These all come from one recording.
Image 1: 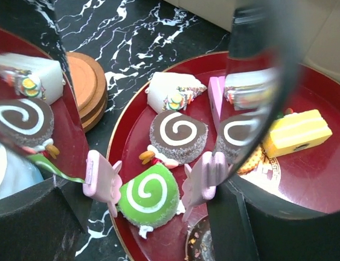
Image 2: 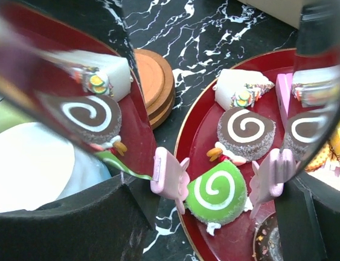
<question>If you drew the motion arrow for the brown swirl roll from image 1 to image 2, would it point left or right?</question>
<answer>right</answer>
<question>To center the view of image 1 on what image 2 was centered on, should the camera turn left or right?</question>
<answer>left</answer>
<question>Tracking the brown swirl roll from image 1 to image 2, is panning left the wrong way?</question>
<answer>yes</answer>
